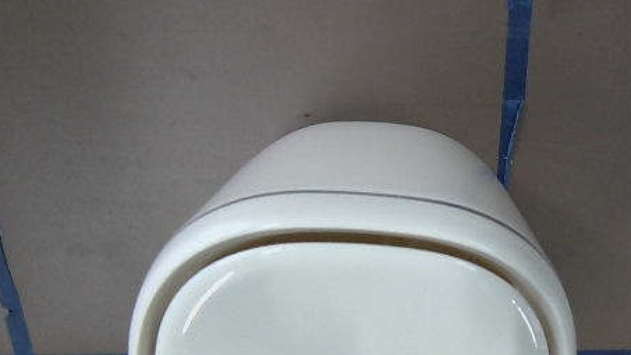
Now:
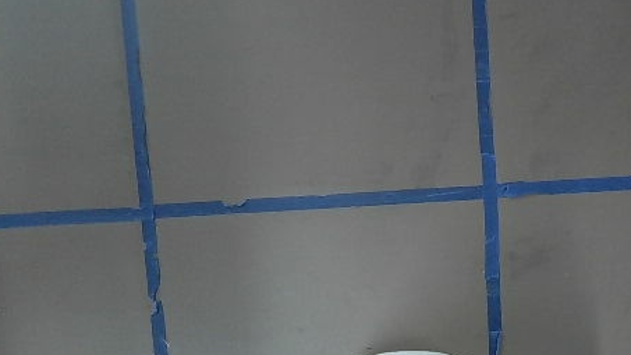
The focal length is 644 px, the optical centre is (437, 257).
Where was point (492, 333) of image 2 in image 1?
[509, 102]
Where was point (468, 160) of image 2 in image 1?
out of view
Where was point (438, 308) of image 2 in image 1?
[423, 53]
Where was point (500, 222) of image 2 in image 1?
out of view
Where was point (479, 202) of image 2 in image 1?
out of view
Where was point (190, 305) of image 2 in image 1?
out of view
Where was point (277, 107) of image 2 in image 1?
out of view
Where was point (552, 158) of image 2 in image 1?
out of view
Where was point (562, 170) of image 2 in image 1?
out of view
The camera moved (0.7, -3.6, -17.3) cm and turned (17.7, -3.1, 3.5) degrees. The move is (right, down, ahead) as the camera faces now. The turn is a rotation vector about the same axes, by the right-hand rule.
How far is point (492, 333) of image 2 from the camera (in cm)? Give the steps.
In image 1: (509, 102)
Lens distortion: small
With the camera's turn undone = (509, 102) rotated by (-17.7, 3.1, -3.5) degrees = (539, 298)
Disparity in x = 539 − 492 = 47 px
Pixels from centre = 539 − 437 = 102 px
Depth = (focal length × move right − pixels from centre × move ahead) / disparity = (644 × 0.7 − 102 × (-17.3)) / 47 = (450.8 − (-1764.6)) / 47 = 2215.4 / 47 = 47.1 cm
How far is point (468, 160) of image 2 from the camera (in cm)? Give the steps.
In image 1: out of view, so can't triangulate
Estimated depth ≈ 45.0 cm
